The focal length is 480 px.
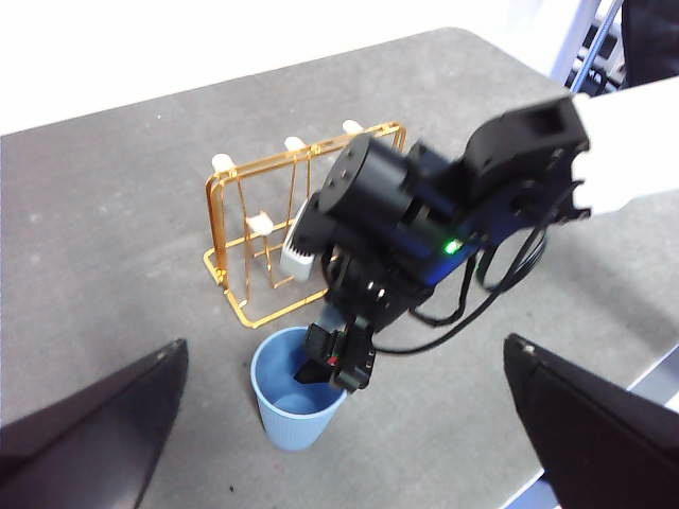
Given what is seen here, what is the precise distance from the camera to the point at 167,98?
0.805 meters

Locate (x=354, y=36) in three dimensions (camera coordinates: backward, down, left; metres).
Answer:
(-0.985, -0.446, -0.015)

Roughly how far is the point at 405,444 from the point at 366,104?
1.949 feet

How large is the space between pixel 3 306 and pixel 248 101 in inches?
19.00

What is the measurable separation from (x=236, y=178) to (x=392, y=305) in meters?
0.199

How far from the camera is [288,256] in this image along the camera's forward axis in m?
0.351

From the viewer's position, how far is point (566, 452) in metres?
0.104

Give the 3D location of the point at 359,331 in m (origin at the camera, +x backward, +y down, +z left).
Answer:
(-0.367, 0.058, -0.009)

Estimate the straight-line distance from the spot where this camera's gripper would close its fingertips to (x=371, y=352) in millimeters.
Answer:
250

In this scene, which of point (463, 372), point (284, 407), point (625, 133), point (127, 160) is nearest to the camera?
point (625, 133)

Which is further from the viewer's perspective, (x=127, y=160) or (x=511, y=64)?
(x=511, y=64)

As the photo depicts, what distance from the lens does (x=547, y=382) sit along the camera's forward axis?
0.359 feet

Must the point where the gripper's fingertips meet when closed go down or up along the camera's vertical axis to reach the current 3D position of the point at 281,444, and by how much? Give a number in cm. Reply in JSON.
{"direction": "down", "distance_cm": 15.0}

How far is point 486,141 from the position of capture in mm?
271

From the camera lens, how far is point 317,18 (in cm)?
90.1

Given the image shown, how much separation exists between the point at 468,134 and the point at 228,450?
0.624m

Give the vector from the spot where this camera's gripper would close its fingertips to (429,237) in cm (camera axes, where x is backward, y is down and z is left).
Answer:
(-17.0, -3.8, -5.1)

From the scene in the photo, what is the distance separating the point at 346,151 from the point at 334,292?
0.353 ft

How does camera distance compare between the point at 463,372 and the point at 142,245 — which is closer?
the point at 463,372

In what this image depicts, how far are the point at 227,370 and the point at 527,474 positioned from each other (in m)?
0.313

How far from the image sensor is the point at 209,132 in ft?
2.493

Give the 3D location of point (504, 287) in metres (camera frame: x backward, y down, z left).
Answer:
(-0.386, 0.026, -0.126)

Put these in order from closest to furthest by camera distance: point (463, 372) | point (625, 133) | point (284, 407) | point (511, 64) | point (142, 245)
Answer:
point (625, 133), point (284, 407), point (463, 372), point (142, 245), point (511, 64)

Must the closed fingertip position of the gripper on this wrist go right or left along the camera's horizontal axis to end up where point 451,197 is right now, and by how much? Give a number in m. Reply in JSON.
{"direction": "right", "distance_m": 0.063}

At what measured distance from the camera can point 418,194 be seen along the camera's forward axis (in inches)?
11.43

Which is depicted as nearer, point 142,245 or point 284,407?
point 284,407

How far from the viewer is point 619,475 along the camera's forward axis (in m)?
0.088
